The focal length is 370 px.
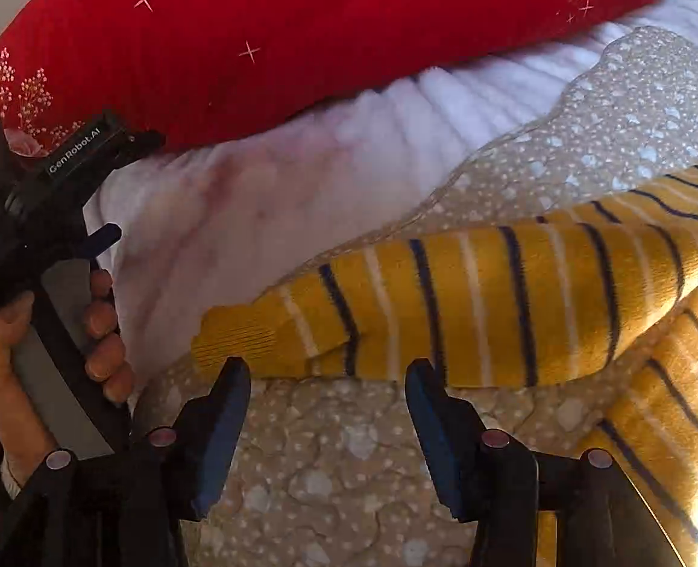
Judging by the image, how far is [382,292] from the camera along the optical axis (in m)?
0.158

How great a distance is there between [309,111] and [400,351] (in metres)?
0.274

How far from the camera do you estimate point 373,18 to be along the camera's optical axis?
0.783ft

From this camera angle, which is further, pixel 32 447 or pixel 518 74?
pixel 518 74

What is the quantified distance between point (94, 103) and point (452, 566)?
0.389 meters

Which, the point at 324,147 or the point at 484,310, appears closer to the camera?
the point at 484,310

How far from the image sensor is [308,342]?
0.539ft

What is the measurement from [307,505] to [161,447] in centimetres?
9.5

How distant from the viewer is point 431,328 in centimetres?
15.5

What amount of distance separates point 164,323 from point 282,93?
0.714 feet

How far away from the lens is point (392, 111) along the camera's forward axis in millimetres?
291

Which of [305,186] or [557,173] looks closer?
[557,173]

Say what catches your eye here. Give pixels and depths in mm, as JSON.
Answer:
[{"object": "dotted quilt", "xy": [334, 487], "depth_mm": 143}, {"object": "yellow striped sweater", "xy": [545, 300], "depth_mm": 139}, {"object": "white blanket", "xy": [225, 209], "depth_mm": 274}]

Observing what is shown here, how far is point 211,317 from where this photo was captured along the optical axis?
0.583 feet

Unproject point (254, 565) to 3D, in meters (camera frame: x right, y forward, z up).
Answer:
(-0.040, 0.128, -0.129)

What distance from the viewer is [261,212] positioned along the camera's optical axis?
26.4 cm

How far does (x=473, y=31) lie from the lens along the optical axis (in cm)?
26.0

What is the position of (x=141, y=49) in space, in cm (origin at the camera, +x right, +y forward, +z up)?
(-15.9, 21.1, 18.2)
